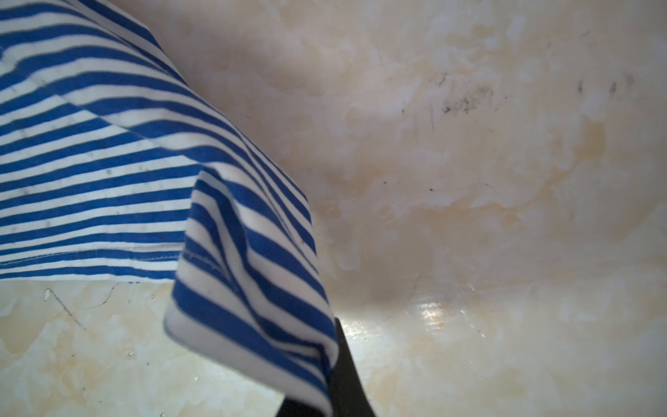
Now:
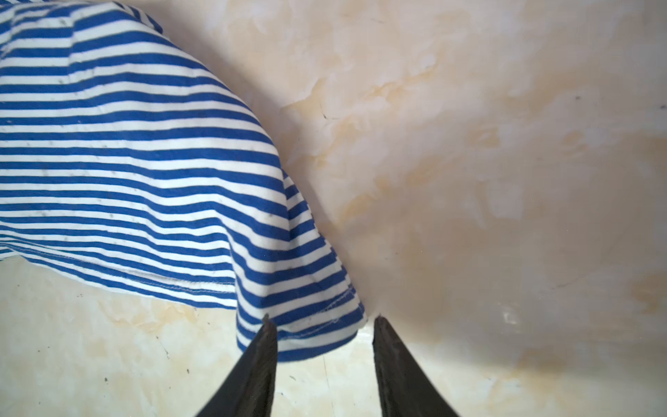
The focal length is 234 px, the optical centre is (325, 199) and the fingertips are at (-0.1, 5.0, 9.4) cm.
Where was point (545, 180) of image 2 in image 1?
[372, 241]
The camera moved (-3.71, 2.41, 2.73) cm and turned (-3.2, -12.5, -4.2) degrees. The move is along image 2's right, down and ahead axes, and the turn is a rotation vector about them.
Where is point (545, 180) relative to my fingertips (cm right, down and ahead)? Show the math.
In image 1: (372, 241)
Lens distortion: small
Without the rotation = (372, 241) rotated by (3.2, 12.5, 4.2) degrees = (425, 236)
Parallax in x = 425 - 545 = -120 px
Pixels from centre = 425 - 325 = 100 px
Depth = (focal length · move right - pixels from centre · move ahead) / parallax = (234 · (-3.71) - 100 · 2.73) / (-120) = (-868.14 - 273) / (-120) = -1141.14 / (-120) = 9.5 cm
Right of the camera = (x - centre x) · depth / focal length = (545 - 325) · 9.5 / 234 = 8.9 cm
Down from the camera = (y - centre y) · depth / focal length = (180 - 199) · 9.5 / 234 = -0.8 cm
From the fingertips = (right, down, depth) - fingertips = (8.9, -0.8, 9.5) - (-0.1, 5.0, 9.4) = (9.0, -5.8, 0.1) cm
Between the fingers? no
